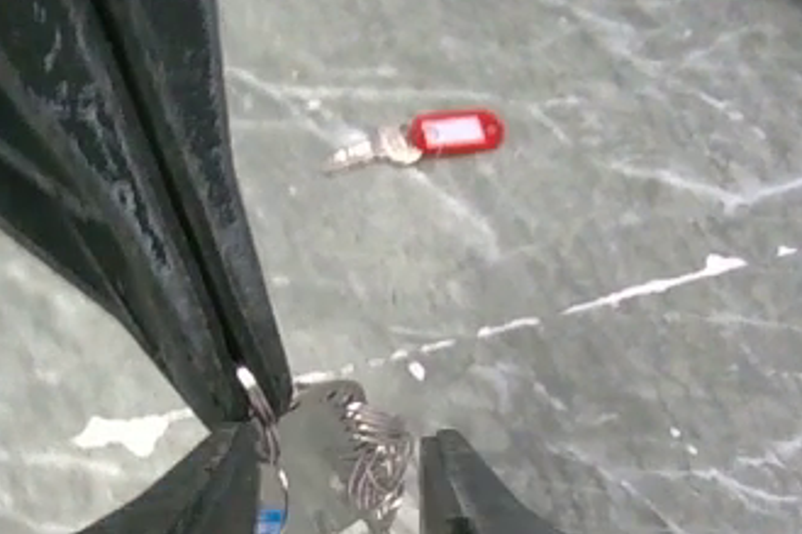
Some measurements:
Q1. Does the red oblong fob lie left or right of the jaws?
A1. Right.

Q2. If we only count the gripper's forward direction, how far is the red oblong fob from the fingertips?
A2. 29.3 centimetres.

